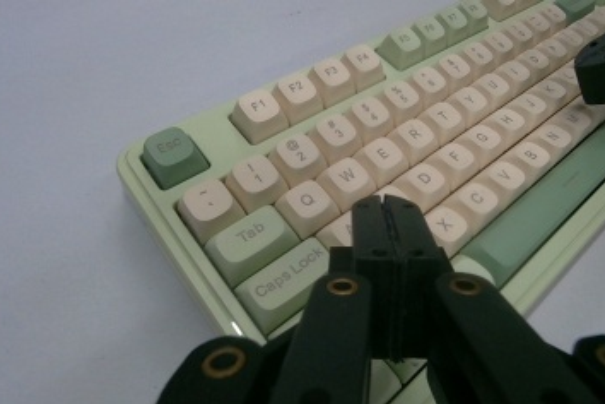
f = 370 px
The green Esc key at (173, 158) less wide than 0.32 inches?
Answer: No.
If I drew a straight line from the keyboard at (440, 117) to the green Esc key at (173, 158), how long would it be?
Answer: 4.4 inches.
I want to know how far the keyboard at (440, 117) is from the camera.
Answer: 6.5 inches.
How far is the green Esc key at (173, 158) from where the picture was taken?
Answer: 5.2 inches.
